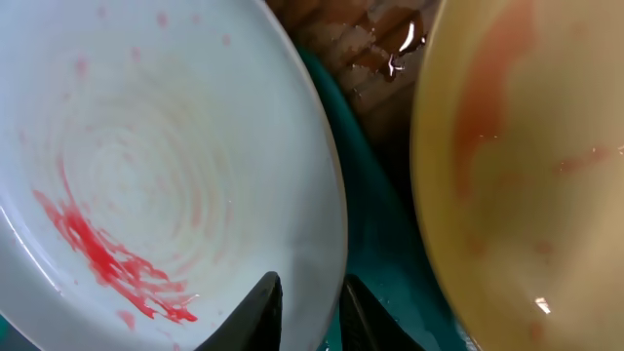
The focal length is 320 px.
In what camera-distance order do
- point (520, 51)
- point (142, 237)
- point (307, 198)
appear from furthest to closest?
point (142, 237)
point (307, 198)
point (520, 51)

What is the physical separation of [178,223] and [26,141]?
0.083 m

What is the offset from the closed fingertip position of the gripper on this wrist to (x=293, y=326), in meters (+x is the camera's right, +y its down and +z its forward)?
(-0.005, 0.021, 0.020)

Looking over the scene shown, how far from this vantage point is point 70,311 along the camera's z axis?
0.502 ft

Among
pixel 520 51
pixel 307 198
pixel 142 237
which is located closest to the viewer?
pixel 520 51

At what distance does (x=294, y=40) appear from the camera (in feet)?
0.324

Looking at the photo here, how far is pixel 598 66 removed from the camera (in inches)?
2.98

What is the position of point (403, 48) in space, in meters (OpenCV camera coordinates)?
(0.027, -0.037, 0.092)

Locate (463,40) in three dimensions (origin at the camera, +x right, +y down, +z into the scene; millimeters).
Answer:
(40, -35, 82)

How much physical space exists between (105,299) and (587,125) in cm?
19.7

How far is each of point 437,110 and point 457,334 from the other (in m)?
0.073

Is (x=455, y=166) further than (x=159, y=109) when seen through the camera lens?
No

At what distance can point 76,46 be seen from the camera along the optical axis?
11.8 cm

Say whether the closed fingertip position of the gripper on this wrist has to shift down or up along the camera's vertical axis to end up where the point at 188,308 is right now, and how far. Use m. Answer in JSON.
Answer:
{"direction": "down", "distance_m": 0.023}

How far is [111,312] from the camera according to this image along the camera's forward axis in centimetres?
15.1

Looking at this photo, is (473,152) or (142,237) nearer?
(473,152)

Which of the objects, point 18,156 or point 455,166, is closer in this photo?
point 455,166

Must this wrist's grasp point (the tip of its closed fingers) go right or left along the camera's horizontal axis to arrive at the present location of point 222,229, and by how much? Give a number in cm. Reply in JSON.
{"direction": "left", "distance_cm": 3.3}

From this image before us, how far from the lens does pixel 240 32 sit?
96 millimetres

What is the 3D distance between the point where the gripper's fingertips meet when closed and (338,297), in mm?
15

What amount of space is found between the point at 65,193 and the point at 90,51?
0.067 meters

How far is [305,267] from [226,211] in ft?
0.117

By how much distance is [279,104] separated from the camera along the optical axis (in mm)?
99

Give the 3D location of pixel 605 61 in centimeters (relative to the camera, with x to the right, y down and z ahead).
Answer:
(7.1, -2.7, 7.5)

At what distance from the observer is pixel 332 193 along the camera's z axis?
0.326 feet

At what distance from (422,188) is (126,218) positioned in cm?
12.0

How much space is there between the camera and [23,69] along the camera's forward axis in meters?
0.129
